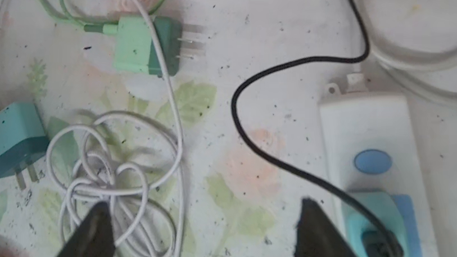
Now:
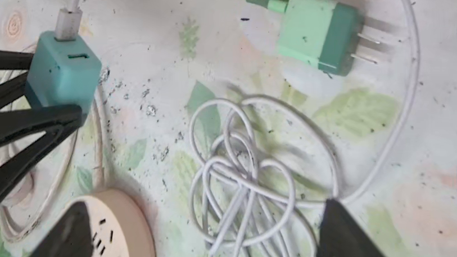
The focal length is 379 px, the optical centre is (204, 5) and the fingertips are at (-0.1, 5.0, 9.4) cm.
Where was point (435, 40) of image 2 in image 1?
[232, 31]
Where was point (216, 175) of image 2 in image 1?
[80, 198]
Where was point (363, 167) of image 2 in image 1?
[198, 146]
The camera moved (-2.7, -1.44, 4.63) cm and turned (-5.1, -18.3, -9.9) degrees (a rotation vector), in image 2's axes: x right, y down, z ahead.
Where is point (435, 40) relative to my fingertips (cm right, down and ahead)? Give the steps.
In image 1: (232, 31)
Lens distortion: small
Without the rotation = (232, 31) rotated by (5.1, 18.3, 9.9) degrees = (358, 14)
Shift in x = 358 − 435 = -77 px
Pixels from centre = 358 − 204 = 154 px
Depth = (focal length × move right − pixels from centre × move ahead) ÷ shift = (379 × (-2.7) − 154 × 4.63) ÷ (-77) = (-1023.3 − 713.02) ÷ (-77) = -1736.32 ÷ (-77) = 22.5 cm
Right of the camera ≈ 13.8 cm
Down from the camera ≈ 1.9 cm
Offset = (right, down, depth) − fingertips = (13.8, 1.9, 22.5) − (-0.1, 5.0, 9.4) = (13.9, -3.1, 13.1) cm
If I closed now, would that point be between the fingertips? no
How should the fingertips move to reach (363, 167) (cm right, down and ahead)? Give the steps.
In image 1: (198, 146)
Lens distortion: small
Without the rotation = (198, 146) rotated by (5.1, 18.3, 9.9) degrees = (298, 120)
Shift in x = 298 − 363 = -65 px
Pixels from centre = 298 − 204 = 94 px
Depth = (focal length × move right − pixels from centre × move ahead) ÷ shift = (379 × (-2.7) − 94 × 4.63) ÷ (-65) = (-1023.3 − 435.22) ÷ (-65) = -1458.52 ÷ (-65) = 22.4 cm
Right of the camera ≈ 9.5 cm
Down from the camera ≈ 9.0 cm
Offset = (right, down, depth) − fingertips = (9.5, 9.0, 22.4) − (-0.1, 5.0, 9.4) = (9.6, 4.0, 13.0) cm
If I closed now, would that point be between the fingertips? no
